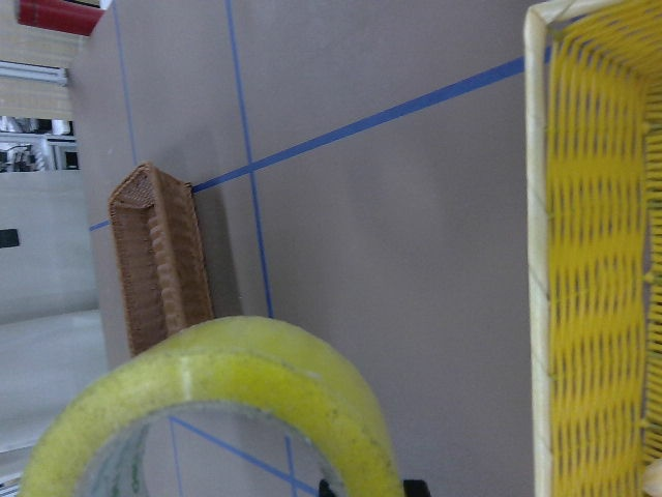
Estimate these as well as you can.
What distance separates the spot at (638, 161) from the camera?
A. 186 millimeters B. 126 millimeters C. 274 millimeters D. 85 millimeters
C. 274 millimeters
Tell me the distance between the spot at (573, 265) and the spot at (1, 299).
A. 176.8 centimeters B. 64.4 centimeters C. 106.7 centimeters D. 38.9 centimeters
A. 176.8 centimeters
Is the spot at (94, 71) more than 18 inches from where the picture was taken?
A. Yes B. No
A. Yes
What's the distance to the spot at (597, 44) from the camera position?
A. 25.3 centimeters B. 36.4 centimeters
A. 25.3 centimeters
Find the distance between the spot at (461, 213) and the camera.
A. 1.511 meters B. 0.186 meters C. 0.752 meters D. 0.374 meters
D. 0.374 meters
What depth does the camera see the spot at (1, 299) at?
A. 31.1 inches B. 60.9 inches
B. 60.9 inches
